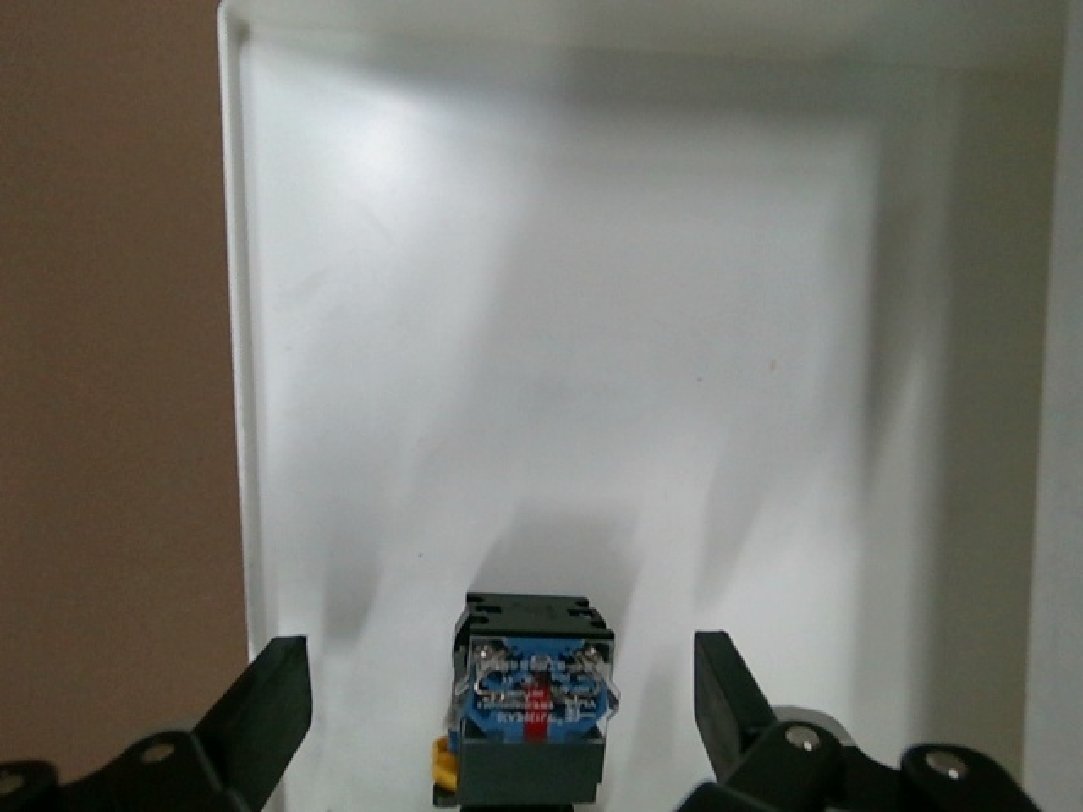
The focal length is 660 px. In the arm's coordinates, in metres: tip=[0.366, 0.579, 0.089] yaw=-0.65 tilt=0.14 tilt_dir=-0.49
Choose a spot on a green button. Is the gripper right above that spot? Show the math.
Green button: pixel (533, 697)
Where the gripper would land: (502, 646)
Offset right in the image: about 0.005 m
Offset up in the image: about -0.003 m
Image right, in the arm's axes = (cos(yaw), sin(yaw)) = (cos(-0.65), sin(-0.65)) = (0.796, -0.605)
Image up, in the arm's axes = (-sin(yaw), cos(yaw)) = (0.605, 0.796)
Move = offset right * image right + offset up * image up = 0.005 * (0.796, -0.605) + (-0.003) * (0.605, 0.796) = (0.002, -0.005) m
Goal = tip + move = (0.366, 0.579) + (0.002, -0.005) = (0.368, 0.574) m
Length of the move = sqrt(0.002^2 + (-0.005)^2) = 0.005 m
Lined up (within 0.02 m)? 0.005 < 0.02, so yes
